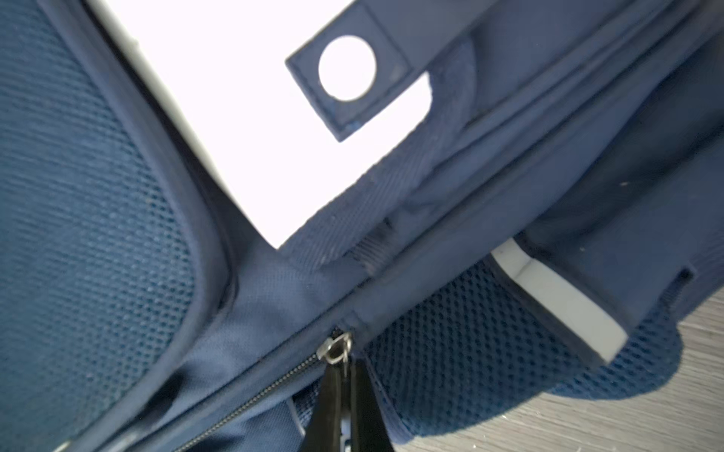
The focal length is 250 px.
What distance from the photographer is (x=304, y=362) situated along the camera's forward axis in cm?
9.0

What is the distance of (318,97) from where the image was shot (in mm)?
67

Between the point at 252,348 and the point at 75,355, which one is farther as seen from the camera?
the point at 252,348

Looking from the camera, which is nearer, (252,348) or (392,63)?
(392,63)

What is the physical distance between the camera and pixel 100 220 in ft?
0.20

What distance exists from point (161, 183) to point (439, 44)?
76mm

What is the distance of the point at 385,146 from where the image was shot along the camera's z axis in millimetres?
69

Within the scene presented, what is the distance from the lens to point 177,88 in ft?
0.21

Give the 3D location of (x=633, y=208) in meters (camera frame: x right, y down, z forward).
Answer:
(0.089, -0.006, 0.079)

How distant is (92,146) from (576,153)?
0.13 metres

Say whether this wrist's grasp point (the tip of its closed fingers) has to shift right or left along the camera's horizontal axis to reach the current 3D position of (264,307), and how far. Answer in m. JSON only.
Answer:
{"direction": "left", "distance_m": 0.027}

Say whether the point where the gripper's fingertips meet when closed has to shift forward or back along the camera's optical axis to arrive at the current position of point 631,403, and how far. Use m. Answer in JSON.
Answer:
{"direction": "forward", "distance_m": 0.042}

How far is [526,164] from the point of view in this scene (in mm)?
76

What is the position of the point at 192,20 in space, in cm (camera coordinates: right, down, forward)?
(-3.9, -4.9, 6.3)

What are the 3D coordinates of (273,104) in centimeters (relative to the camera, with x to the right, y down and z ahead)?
(-2.0, -3.1, 6.7)

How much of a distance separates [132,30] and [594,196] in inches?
5.55

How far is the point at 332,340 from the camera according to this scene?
8.7 centimetres

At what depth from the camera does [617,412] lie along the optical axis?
0.451ft

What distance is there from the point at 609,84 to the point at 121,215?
0.14 metres

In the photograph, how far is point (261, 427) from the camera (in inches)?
4.20

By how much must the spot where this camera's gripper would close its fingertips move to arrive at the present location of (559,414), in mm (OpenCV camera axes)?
(120, 47, 47)

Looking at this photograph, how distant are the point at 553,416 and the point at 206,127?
0.693 feet

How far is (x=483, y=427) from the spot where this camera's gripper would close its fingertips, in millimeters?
115

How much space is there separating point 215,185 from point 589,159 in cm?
11.4
